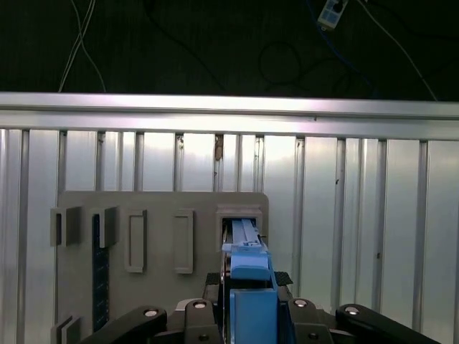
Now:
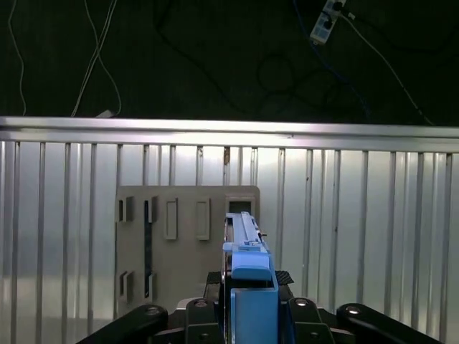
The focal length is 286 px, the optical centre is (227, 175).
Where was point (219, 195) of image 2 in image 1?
[207, 206]
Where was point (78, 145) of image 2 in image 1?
[2, 131]
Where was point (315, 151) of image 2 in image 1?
[349, 141]
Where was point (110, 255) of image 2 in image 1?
[48, 293]
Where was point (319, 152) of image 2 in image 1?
[355, 142]
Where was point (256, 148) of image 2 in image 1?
[262, 137]
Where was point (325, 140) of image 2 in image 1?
[364, 124]
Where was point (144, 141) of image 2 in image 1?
[98, 126]
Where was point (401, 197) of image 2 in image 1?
out of view
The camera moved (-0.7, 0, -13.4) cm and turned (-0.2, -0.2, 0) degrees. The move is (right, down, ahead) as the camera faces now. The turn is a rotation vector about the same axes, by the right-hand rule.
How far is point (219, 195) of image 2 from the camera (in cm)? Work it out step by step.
Match in image 1: (207, 206)
Lens distortion: small
Without the rotation = (207, 206) rotated by (0.2, 0.2, 0) degrees = (208, 205)
Parallax in x = 208 - 219 = -11 px
Pixels from centre = 208 - 227 = -19 px
Depth = (focal length * move right - pixels from centre * move ahead) / parallax = (286 * (-0.7) - (-19) * (-13.4)) / (-11) = (-200.2 - 254.6) / (-11) = -454.8 / (-11) = 41.3 cm
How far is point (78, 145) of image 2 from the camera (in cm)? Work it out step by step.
Match in image 1: (2, 131)
Lens distortion: small
Without the rotation = (2, 131) rotated by (0.2, 0.2, 0) degrees = (3, 130)
Parallax in x = 3 - 78 = -75 px
Pixels from centre = 3 - 227 = -224 px
Depth = (focal length * move right - pixels from centre * move ahead) / parallax = (286 * (-0.7) - (-224) * (-13.4)) / (-75) = (-200.2 - 3001.6) / (-75) = -3201.8 / (-75) = 42.7 cm
